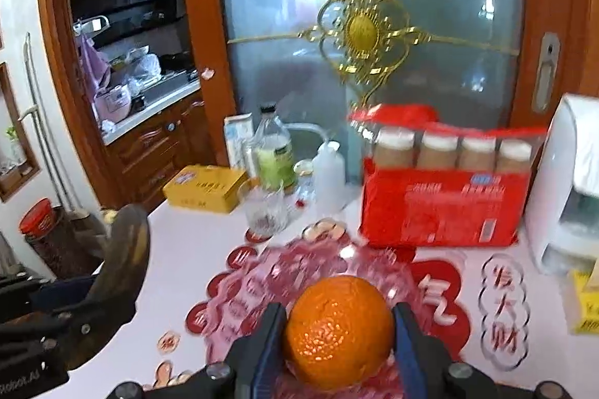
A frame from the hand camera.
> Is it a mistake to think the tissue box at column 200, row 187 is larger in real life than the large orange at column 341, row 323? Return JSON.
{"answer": "no"}
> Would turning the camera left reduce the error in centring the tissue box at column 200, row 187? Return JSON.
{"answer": "yes"}
